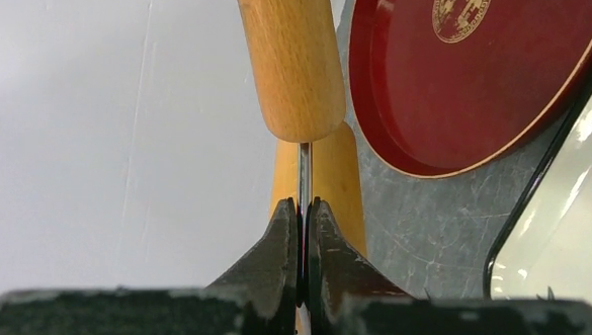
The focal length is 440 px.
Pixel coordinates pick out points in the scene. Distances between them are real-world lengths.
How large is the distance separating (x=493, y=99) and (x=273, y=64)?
0.244 m

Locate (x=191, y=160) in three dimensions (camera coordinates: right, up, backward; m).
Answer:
(-0.149, 0.011, -0.634)

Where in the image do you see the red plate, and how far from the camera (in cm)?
(495, 22), 32.0 cm

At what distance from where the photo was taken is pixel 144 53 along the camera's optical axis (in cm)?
54.6

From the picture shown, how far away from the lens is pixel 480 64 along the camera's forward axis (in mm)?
331

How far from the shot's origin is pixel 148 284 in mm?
719

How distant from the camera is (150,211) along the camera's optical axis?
0.655 metres

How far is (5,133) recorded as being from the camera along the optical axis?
1.800 feet

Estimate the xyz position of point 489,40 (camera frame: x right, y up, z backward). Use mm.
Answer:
(147, 96, -324)

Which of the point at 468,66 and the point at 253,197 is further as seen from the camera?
the point at 253,197

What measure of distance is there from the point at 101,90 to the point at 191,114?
0.376ft

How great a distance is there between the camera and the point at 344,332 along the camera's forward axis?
0.035m

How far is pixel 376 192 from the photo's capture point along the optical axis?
0.457 m

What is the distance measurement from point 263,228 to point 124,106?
0.949ft

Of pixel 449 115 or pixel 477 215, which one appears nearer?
pixel 477 215

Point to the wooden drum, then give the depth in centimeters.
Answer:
(286, 22), 11.7 centimeters

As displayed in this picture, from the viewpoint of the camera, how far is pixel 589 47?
0.226m

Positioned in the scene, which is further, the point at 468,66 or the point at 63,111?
the point at 63,111

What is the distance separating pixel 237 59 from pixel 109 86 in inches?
6.44
